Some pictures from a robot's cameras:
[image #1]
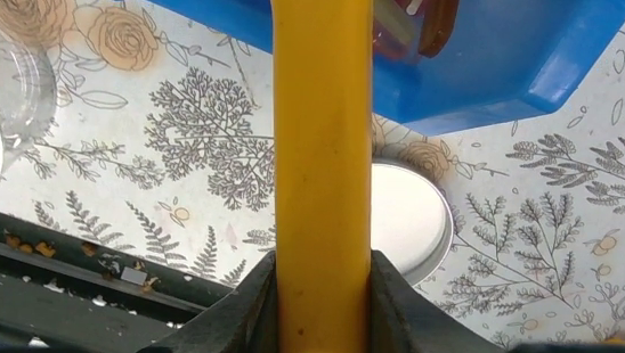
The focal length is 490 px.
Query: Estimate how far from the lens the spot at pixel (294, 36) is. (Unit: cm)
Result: 11.0 centimeters
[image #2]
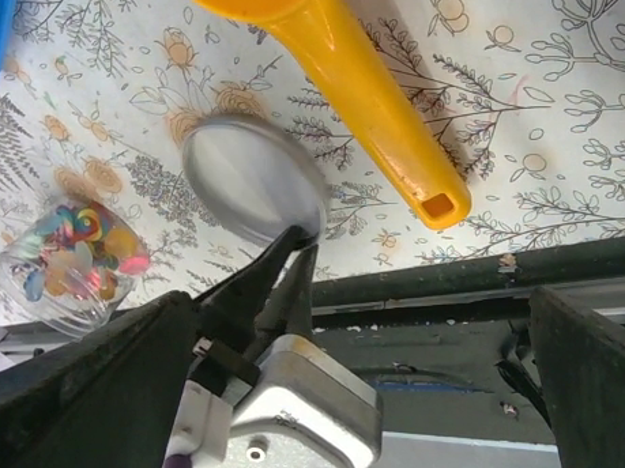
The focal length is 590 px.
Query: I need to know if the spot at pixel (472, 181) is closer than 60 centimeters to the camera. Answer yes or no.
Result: Yes
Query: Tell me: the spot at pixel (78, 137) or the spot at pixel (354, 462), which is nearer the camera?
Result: The spot at pixel (354, 462)
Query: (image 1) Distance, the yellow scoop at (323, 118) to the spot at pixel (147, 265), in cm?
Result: 21.5 centimeters
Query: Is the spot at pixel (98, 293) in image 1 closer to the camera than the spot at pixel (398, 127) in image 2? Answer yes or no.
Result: No
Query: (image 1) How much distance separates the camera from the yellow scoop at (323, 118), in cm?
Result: 11.2 centimeters
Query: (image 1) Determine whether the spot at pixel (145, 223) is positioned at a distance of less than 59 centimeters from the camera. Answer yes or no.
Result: Yes
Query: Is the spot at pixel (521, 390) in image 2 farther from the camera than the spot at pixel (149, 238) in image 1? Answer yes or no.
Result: Yes
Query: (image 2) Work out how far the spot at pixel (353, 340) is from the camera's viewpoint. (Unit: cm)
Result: 38.9 centimeters
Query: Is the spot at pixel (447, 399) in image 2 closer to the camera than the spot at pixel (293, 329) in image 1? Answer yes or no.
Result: No
